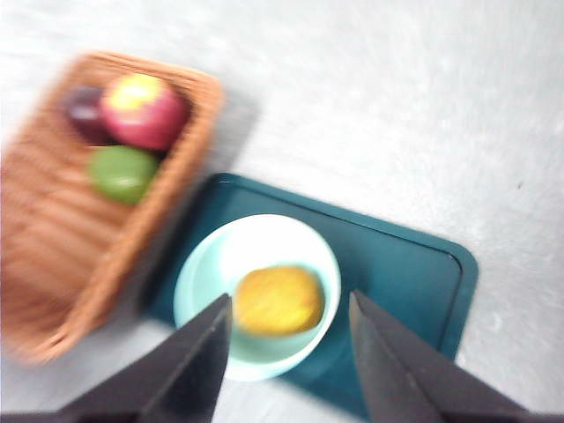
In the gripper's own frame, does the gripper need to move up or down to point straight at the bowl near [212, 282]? Down.
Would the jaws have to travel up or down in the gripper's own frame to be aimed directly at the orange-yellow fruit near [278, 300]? Down.
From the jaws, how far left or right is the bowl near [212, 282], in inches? 2.5 in left.
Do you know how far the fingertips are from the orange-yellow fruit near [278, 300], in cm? Approximately 17.9 cm.
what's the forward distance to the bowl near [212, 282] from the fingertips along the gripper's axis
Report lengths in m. Approximately 0.180 m.
